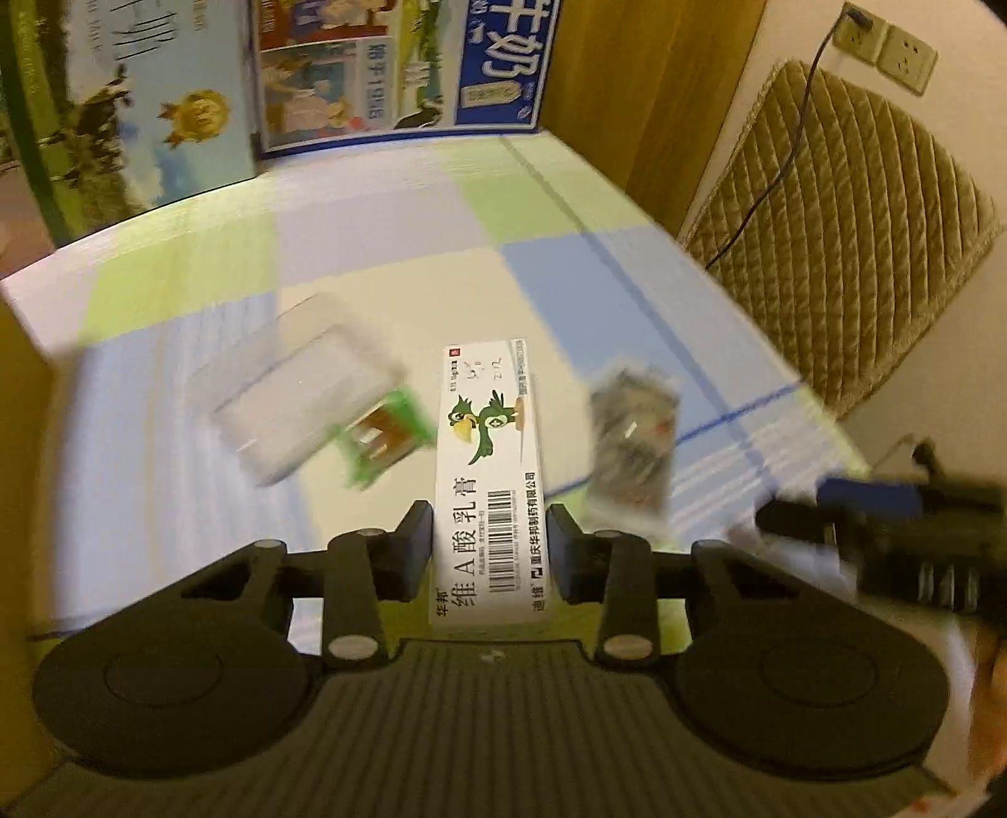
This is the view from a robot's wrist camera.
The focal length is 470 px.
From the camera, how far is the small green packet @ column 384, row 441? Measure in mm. Maybe 200 millimetres.
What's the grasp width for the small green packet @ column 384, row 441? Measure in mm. 25 millimetres
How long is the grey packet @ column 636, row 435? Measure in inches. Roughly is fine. Looks like 3 inches.
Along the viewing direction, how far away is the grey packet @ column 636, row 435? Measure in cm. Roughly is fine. Depth: 20 centimetres.
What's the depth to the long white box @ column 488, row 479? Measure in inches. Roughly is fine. Somewhere near 6 inches.
